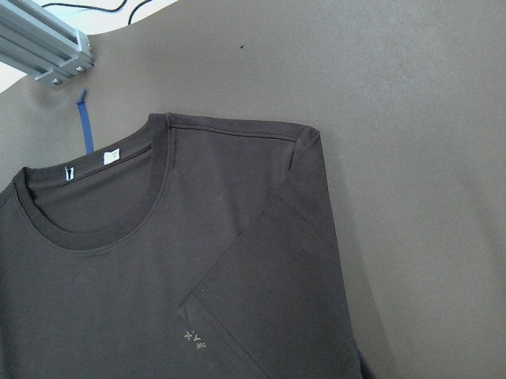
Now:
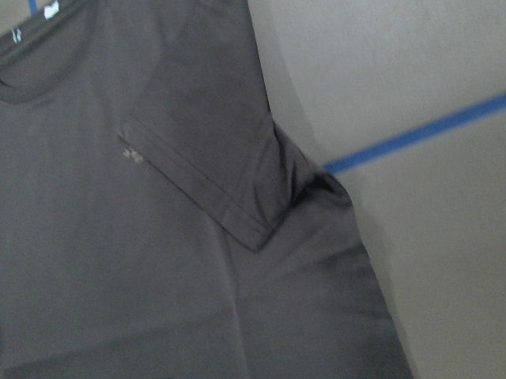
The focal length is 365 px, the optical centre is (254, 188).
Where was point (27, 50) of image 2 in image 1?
[80, 192]
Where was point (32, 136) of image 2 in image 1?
[80, 287]
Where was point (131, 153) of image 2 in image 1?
[193, 337]
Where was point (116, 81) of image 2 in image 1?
[180, 253]
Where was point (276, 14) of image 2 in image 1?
[363, 227]
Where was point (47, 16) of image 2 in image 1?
[106, 163]
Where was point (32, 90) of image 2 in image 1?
[83, 237]
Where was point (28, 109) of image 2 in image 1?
[78, 256]
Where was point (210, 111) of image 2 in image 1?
[286, 315]
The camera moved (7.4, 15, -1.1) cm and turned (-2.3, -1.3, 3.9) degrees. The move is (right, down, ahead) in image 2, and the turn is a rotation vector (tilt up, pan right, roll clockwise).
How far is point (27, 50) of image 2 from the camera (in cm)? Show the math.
In image 1: (80, 192)
Lens distortion: small
With the camera's turn undone = (80, 192) rotated by (2.3, 1.3, -3.9) degrees = (90, 189)
Disparity in y = 189 − 50 = 139 px
Pixels from centre = 189 − 188 = 1 px
Depth = (focal length × move down − pixels from centre × move ahead) ÷ disparity = (365 × 15 − 1 × (-1.1)) ÷ 139 = (5475 − (-1.1)) ÷ 139 = 5476.1 ÷ 139 = 39.4 cm
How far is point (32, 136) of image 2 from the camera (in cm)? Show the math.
In image 1: (80, 287)
Lens distortion: small
With the camera's turn undone = (80, 287) rotated by (2.3, 1.3, -3.9) degrees = (98, 282)
Disparity in y = 282 − 136 = 146 px
Pixels from centre = 282 − 188 = 94 px
Depth = (focal length × move down − pixels from centre × move ahead) ÷ disparity = (365 × 15 − 94 × (-1.1)) ÷ 146 = (5475 − (-103.4)) ÷ 146 = 5578.4 ÷ 146 = 38.2 cm
